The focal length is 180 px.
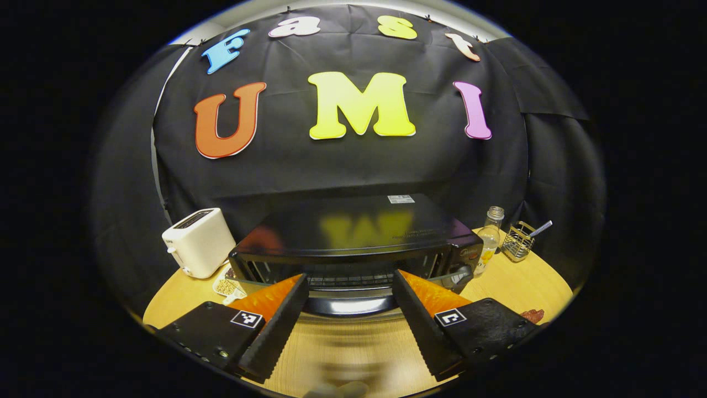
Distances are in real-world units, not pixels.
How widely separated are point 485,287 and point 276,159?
0.668 metres

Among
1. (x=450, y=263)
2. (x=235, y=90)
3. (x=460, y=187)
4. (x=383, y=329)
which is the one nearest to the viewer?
(x=450, y=263)

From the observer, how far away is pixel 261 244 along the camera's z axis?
0.628 feet

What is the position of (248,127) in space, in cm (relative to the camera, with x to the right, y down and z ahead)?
(-32.3, -26.6, 43.3)

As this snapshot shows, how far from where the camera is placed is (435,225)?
0.213 metres

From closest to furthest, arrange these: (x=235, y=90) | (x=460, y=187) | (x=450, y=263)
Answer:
(x=450, y=263) → (x=235, y=90) → (x=460, y=187)

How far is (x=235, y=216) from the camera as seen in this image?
48.8 cm

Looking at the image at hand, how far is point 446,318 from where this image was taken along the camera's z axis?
0.061 metres

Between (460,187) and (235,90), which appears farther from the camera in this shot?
(460,187)

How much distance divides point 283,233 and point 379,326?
0.239 metres

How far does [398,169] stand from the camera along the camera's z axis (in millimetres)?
534

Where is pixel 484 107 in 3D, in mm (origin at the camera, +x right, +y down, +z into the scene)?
(533, -438, 459)

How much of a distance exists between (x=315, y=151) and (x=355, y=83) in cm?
28.8

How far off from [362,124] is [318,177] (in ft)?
0.745

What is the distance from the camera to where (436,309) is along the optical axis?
0.077 m

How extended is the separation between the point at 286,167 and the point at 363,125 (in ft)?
0.898

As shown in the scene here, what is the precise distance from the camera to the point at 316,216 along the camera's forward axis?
271 millimetres

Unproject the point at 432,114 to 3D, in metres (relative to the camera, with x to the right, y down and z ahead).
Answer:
(0.270, -0.342, 0.485)

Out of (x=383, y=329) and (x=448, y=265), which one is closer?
(x=448, y=265)

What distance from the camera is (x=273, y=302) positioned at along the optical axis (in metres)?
0.090

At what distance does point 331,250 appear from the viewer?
180 mm

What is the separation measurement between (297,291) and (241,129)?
21.82 inches

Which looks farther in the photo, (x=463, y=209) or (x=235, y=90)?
(x=463, y=209)
